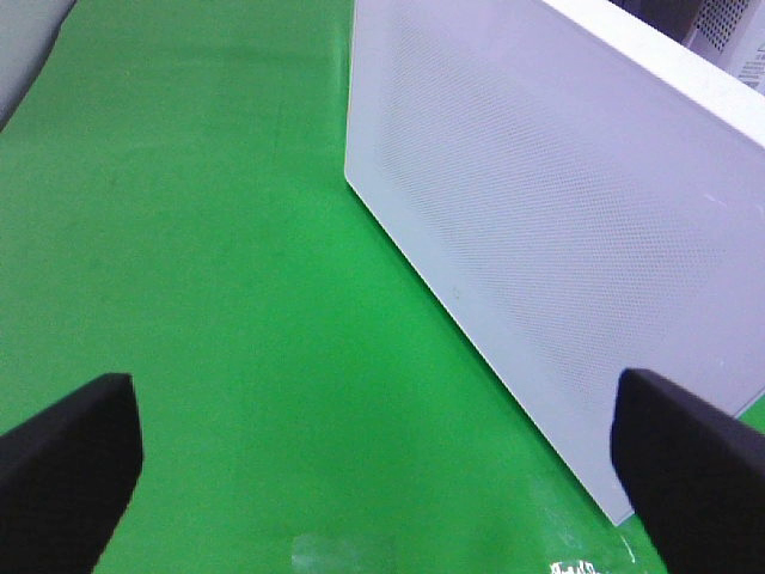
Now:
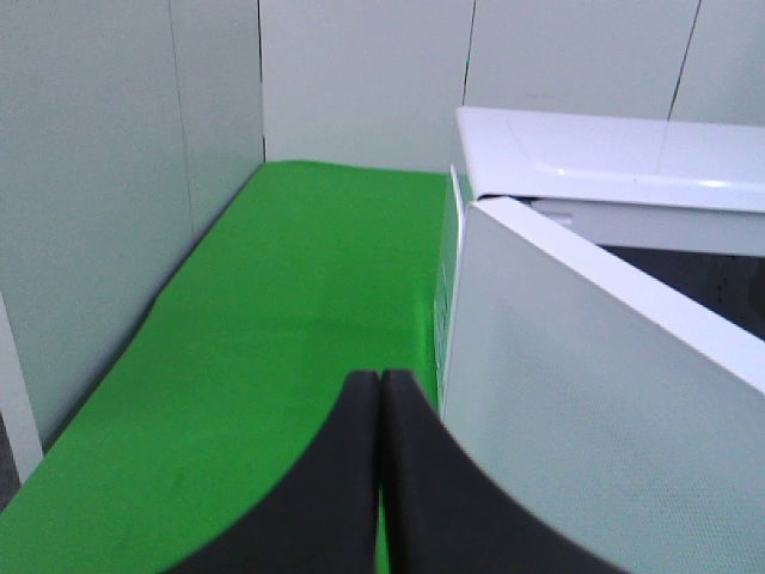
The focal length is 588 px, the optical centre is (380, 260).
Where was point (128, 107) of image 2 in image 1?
out of view
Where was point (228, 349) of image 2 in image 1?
[144, 75]
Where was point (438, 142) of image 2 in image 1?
out of view
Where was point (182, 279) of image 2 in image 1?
[84, 6]
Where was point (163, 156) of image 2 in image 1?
out of view
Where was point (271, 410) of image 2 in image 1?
[194, 126]
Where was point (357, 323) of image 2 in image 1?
[273, 51]
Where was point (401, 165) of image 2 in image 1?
out of view
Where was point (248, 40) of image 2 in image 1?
out of view
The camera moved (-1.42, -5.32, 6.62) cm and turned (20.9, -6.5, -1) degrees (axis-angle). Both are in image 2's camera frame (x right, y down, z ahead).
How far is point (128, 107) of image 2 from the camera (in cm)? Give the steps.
Same point in image 1: out of view, so can't triangulate
Depth ≈ 63.2 cm
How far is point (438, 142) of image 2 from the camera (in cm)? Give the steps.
Same point in image 1: out of view, so can't triangulate
Depth ≈ 102.1 cm
